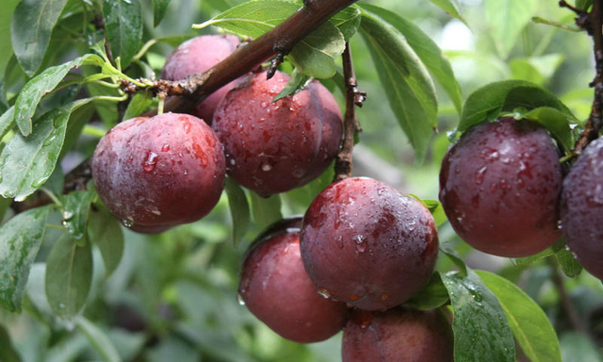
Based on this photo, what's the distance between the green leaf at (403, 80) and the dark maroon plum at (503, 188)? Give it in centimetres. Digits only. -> 10.9
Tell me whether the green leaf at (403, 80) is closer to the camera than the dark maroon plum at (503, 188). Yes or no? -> No.
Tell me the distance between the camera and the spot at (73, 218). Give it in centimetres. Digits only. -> 41.0
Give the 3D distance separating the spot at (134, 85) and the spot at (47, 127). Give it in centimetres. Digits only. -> 3.9
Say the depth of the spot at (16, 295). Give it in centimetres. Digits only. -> 40.1
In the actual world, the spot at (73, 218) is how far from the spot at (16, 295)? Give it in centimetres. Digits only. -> 4.1
